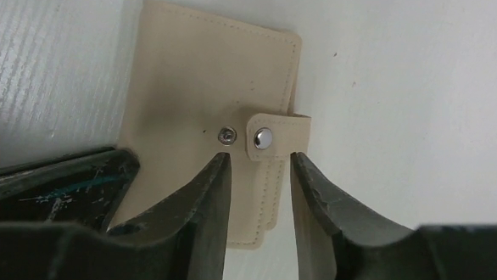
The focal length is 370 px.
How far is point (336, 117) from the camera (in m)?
0.207
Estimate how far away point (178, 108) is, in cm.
16.2
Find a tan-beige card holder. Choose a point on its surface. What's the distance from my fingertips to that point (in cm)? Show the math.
Where the fingertips would meet: at (259, 158), depth ≈ 15.0 cm
Tan-beige card holder: at (214, 71), depth ≈ 16.4 cm
Forward = object depth - fingertip depth = 16.4 - 15.0 = 1.4 cm
Right of the fingertips ≈ -2.1 cm
Down from the fingertips ≈ -3.7 cm
Distance = sqrt(forward^2 + right^2 + down^2) = sqrt(1.4^2 + (-2.1)^2 + (-3.7)^2) = 4.5 cm
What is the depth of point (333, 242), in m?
0.065
